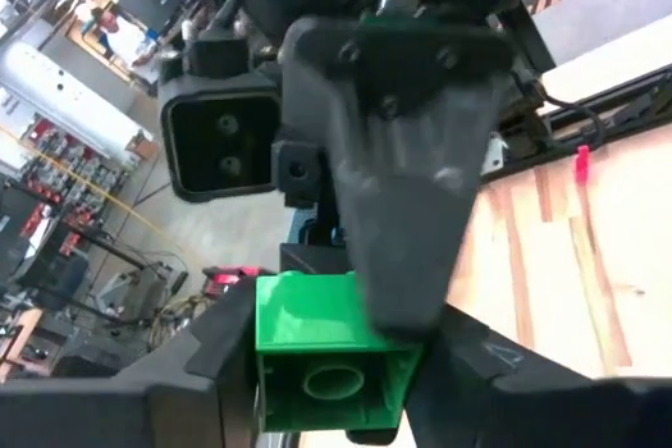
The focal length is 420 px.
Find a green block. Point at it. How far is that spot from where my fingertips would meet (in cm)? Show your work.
Where the fingertips would meet: at (326, 294), depth: about 11.0 cm
Green block: at (333, 371), depth: about 8.8 cm
Forward = object depth - fingertip depth = 8.8 - 11.0 = -2.2 cm
Right of the fingertips: about 0.0 cm
Down from the fingertips: about 1.3 cm
Distance = sqrt(forward^2 + right^2 + down^2) = sqrt((-2.2)^2 + 0.0^2 + 1.3^2) = 2.6 cm
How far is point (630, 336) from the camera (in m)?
0.41
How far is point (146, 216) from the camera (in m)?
5.04
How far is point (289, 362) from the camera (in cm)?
8.6
